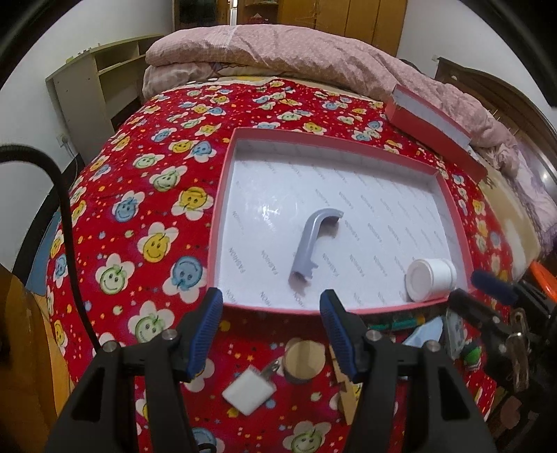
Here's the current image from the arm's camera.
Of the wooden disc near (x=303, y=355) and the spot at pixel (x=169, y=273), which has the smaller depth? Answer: wooden disc near (x=303, y=355)
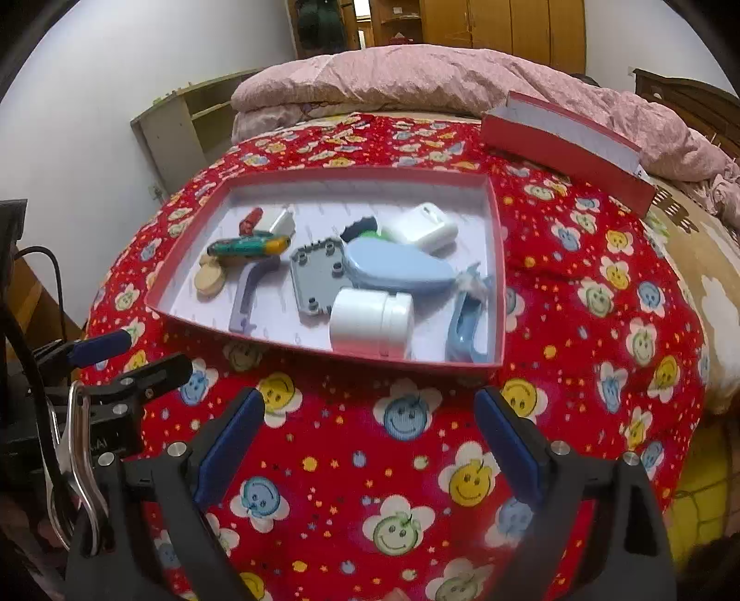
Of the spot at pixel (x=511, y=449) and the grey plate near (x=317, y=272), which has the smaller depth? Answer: spot at pixel (x=511, y=449)
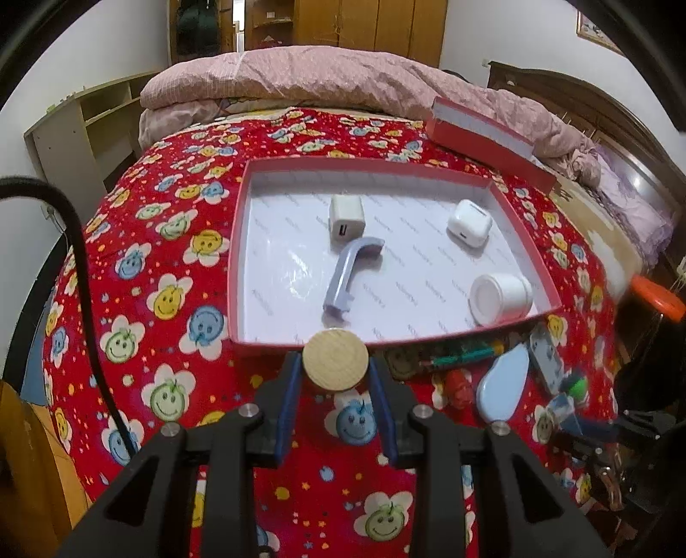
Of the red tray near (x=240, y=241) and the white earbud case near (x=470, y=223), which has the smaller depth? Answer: red tray
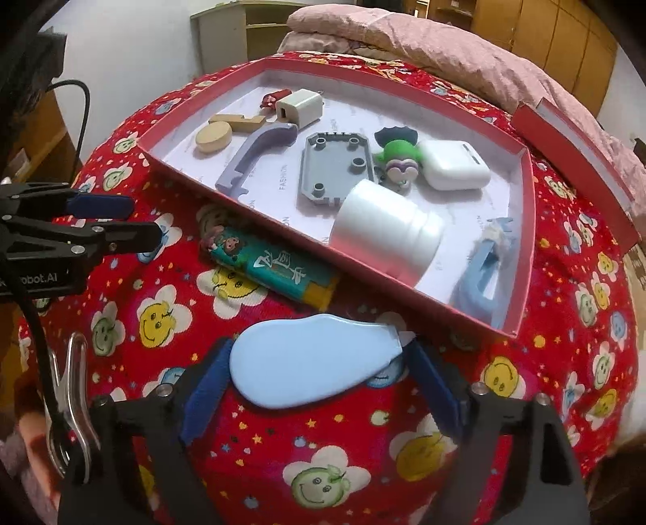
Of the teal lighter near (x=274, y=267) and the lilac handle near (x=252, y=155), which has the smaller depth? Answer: teal lighter
